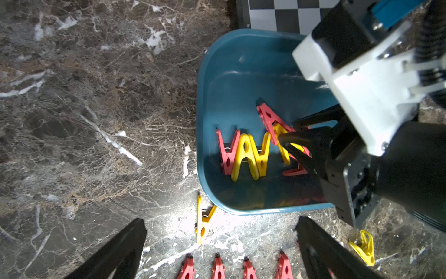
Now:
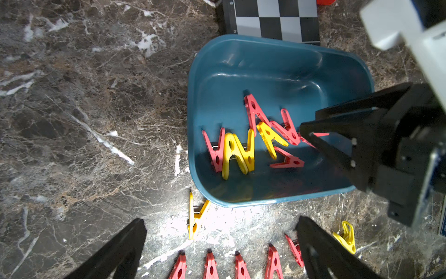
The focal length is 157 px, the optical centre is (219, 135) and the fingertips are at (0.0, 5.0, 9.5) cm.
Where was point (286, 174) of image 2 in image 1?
[300, 181]
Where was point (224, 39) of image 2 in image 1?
[236, 34]
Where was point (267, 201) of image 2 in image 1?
[279, 209]
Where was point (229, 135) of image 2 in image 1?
[245, 136]
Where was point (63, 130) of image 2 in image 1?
[72, 130]
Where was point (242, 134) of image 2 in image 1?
[258, 136]
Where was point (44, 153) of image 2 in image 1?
[54, 152]
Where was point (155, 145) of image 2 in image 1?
[163, 146]
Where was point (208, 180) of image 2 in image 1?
[216, 183]
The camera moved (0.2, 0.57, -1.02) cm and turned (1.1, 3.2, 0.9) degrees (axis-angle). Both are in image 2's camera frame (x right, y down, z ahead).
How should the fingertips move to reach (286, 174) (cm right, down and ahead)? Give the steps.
In image 1: (300, 181)
Lens distortion: small
Without the rotation = (300, 181) rotated by (-1.1, -3.2, -0.9) degrees = (290, 182)
Parallax in y = 182 - 174 = 8 px, too small to triangulate
Depth: about 23.5 cm
Right of the camera: about 10.2 cm
Down from the camera: about 5.5 cm
Offset = (right, down, depth) - fingertips = (10.2, 5.5, 23.5) - (0.0, 5.0, 9.5) = (10.2, 0.5, 14.0) cm
Between the fingers? no
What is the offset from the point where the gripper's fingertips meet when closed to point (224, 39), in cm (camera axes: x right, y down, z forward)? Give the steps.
In image 1: (236, 34)
Lens distortion: small
Without the rotation = (236, 34) rotated by (-1.1, -3.2, -0.9) degrees = (225, 38)
Parallax in x = 225 - 224 = 1 px, too small to triangulate
Depth: about 15.2 cm
Right of the camera: about 0.6 cm
Down from the camera: about -8.7 cm
Offset = (right, down, depth) - fingertips = (0.6, -8.7, 15.2) - (0.0, 5.0, 9.5) = (0.6, -13.7, 5.7) cm
Between the fingers? no
